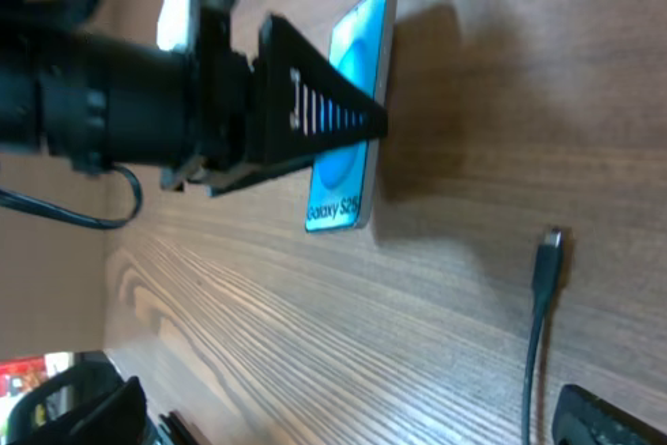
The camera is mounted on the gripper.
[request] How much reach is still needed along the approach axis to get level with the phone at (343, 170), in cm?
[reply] 18.4
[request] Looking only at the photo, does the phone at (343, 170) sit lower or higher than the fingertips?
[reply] higher
